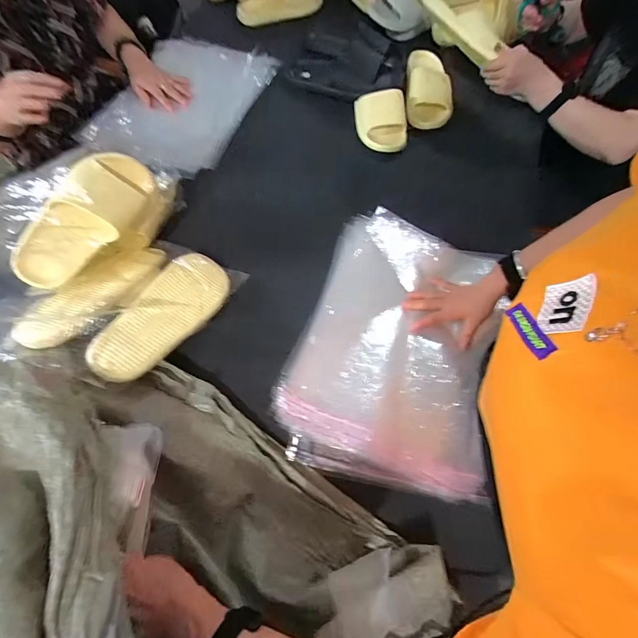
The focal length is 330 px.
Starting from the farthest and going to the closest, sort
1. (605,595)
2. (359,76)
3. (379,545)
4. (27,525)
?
(359,76) → (379,545) → (27,525) → (605,595)

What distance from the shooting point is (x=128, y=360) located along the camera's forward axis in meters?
0.484

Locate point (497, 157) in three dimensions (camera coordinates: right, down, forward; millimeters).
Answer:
(416, -375, 780)

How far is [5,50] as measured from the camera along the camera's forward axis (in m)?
0.768

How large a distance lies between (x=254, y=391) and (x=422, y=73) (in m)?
0.802

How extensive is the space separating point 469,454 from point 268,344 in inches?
13.96

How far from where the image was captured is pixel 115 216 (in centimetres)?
53.9

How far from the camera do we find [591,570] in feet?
0.490

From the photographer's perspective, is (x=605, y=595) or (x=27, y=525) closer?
(x=605, y=595)

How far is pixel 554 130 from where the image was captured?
29.13 inches

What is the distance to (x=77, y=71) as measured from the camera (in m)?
0.886

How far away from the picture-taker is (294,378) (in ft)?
1.682

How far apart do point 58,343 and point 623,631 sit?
0.591 m

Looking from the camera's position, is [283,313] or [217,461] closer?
[217,461]

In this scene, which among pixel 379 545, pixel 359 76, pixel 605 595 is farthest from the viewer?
pixel 359 76

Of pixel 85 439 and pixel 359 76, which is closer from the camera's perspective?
pixel 85 439

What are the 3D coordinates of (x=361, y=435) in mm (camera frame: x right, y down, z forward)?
(61, 167, 476)

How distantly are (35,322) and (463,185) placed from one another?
35.83 inches

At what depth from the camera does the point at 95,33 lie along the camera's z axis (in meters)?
0.941

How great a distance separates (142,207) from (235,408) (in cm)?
36.5

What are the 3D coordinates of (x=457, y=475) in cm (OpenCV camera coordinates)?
(19.2, 21.7, 46.3)

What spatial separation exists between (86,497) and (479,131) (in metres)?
0.938

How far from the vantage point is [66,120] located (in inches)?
35.24
